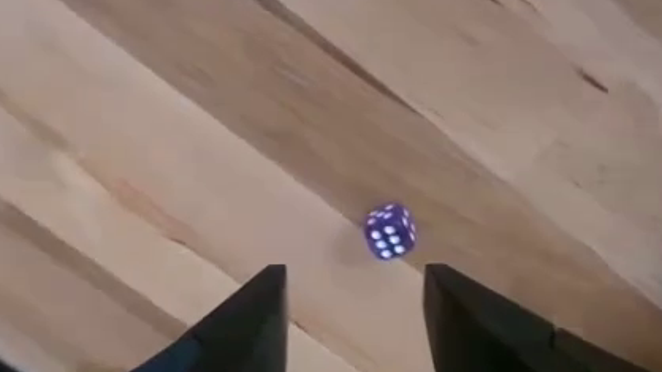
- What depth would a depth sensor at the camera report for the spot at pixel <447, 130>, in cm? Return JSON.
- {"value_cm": 16.4}
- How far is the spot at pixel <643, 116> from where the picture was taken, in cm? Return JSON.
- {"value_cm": 15.1}
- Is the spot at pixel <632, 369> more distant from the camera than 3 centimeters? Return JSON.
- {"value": true}
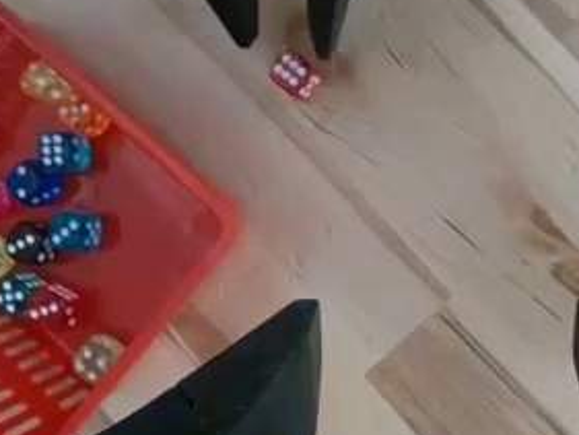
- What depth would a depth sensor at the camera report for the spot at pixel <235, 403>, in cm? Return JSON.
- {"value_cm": 7.3}
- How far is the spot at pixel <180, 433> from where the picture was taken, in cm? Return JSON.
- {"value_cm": 6.6}
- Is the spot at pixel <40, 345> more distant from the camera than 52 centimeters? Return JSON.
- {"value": false}
